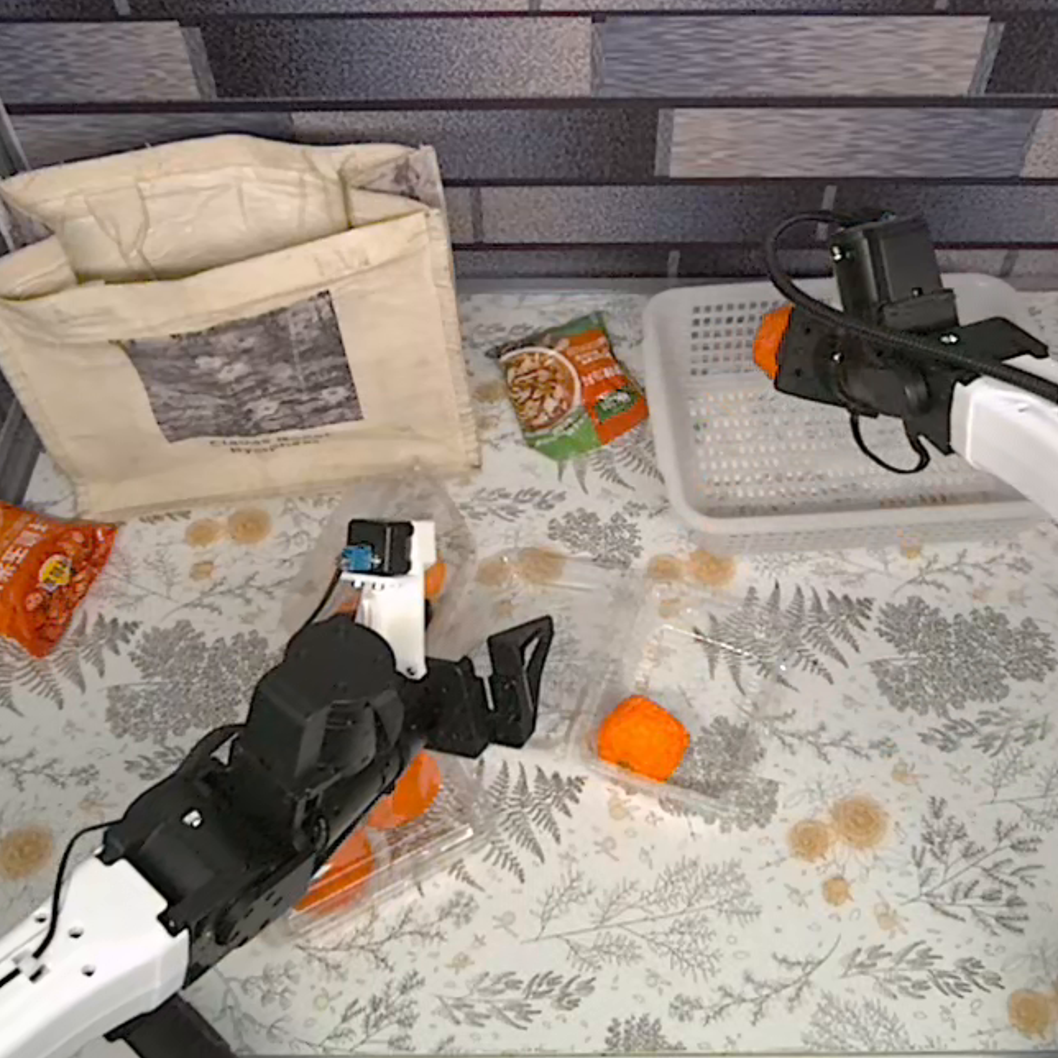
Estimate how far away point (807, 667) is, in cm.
96.9
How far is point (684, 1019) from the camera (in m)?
0.803
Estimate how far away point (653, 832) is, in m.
0.884
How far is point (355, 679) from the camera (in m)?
0.593
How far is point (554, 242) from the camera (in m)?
1.237
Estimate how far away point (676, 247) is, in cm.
123.9
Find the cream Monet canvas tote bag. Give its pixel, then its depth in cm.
(211, 317), 87.6 cm
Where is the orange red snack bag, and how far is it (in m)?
(28, 577), 0.973 m
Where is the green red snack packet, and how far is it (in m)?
(570, 393), 1.134 m
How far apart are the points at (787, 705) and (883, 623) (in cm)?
11.6
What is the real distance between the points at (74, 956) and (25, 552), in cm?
53.4
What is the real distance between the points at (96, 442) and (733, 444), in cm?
56.2
